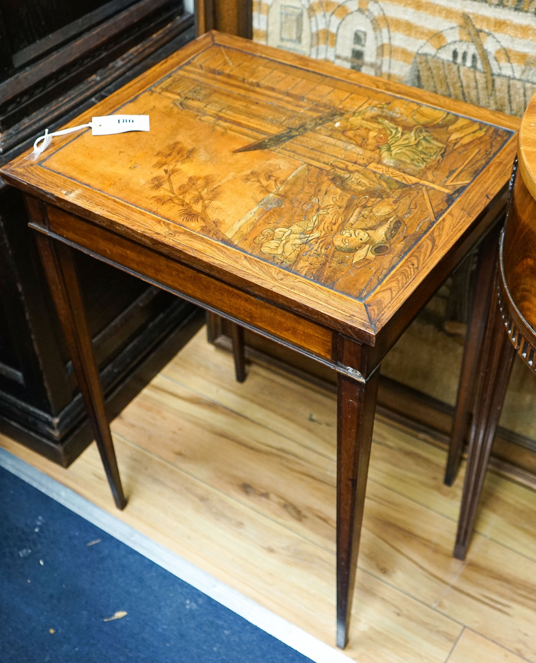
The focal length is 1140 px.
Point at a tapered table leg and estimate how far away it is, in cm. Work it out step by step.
Pixel: (350, 486)
Edge pixels: (340, 646), (356, 381)
Apparent span = √((356 - 340)² + (646 - 381)²) = 265 px
True span ≈ 34.6 cm
Depth = focal length · true span / apparent span = 1140 · 34.6 / 265 = 148.8 cm
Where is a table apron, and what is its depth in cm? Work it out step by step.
Pixel: (197, 288)
Edge pixels: (35, 219), (364, 380)
Apparent span = √((364 - 35)² + (380 - 219)²) = 366 px
True span ≈ 47.2 cm
Depth = focal length · true span / apparent span = 1140 · 47.2 / 366 = 147.0 cm
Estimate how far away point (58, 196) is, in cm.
147.6
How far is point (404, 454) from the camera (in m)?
2.06
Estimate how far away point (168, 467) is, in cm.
204.5
